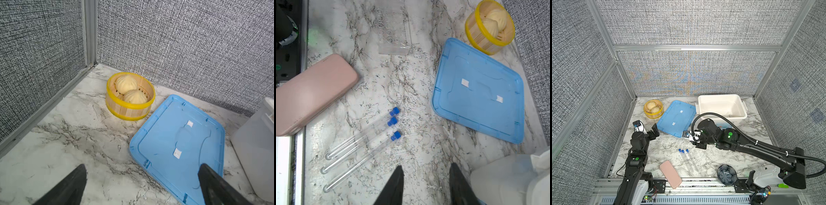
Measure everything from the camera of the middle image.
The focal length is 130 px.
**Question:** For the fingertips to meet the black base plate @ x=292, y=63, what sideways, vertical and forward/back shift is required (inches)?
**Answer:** left: 10.1in / up: 1.2in / forward: 7.8in

